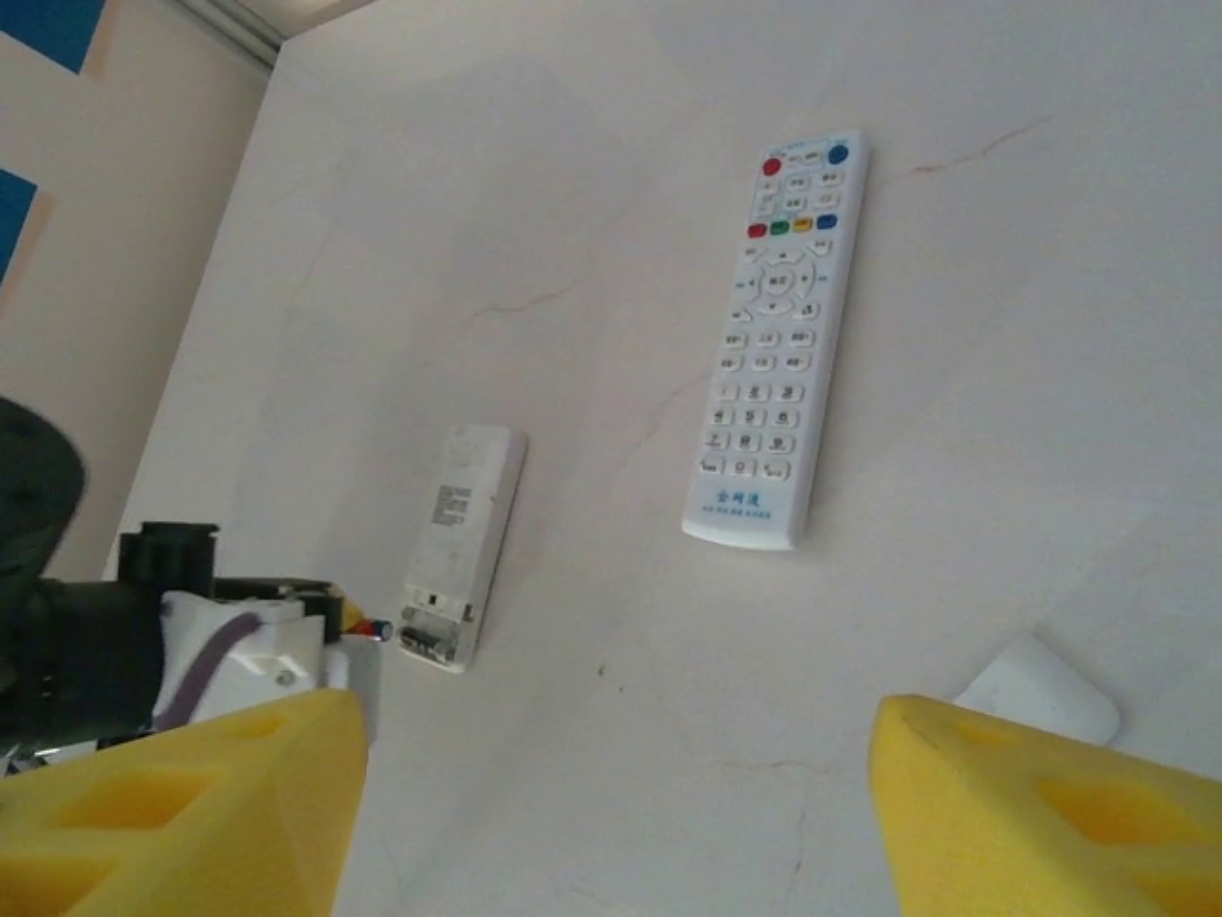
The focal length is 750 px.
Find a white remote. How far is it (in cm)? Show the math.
Location: (753, 476)
Edge pixels: (726, 327), (835, 346)
Size in the image = √((835 - 726)² + (346 - 327)²) = 111 px
Physical size ≈ 4.7 cm
Distance from the camera = focal length · physical size / size in the image = 750 · 4.7 / 111 = 31.8 cm
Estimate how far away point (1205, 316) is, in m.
0.239
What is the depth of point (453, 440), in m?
0.413
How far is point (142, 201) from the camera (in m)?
0.710
